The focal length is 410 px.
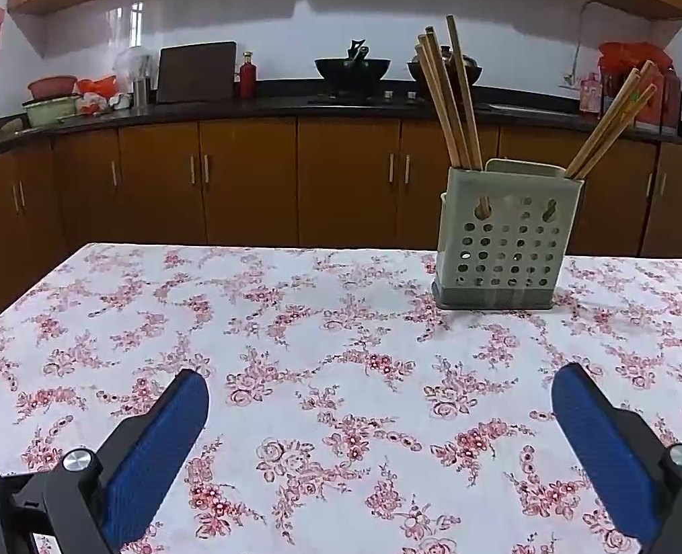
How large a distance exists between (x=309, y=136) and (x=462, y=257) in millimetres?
1168

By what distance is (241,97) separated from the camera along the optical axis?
1.79m

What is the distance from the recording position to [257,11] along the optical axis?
1688mm

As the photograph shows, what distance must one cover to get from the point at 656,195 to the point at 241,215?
70.30 inches

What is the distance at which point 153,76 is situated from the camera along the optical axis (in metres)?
1.79

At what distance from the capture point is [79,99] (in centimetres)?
169.6

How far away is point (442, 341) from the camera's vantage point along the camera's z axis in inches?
13.86

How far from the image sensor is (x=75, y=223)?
1.59 m

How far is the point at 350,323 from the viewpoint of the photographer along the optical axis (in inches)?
14.89

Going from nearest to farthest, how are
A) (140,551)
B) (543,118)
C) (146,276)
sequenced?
(140,551)
(146,276)
(543,118)

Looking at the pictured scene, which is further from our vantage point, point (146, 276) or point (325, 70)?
point (325, 70)

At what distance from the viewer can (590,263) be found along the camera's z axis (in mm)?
499

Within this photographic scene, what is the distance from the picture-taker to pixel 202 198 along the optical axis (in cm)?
152.6

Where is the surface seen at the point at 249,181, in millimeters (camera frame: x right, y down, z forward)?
(-346, -349, 1494)

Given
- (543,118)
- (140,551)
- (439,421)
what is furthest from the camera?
(543,118)

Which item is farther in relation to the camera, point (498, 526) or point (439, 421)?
point (439, 421)

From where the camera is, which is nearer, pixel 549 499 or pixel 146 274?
pixel 549 499

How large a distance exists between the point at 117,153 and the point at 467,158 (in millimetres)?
1557

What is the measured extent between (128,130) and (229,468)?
1.57 m

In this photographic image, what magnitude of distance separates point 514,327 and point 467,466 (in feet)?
0.57

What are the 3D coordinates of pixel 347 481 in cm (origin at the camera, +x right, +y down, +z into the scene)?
(0.2, 12.0, 22.3)

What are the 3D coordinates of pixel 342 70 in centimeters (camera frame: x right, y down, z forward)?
(-0.6, -79.4, 146.2)

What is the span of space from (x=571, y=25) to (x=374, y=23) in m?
1.04
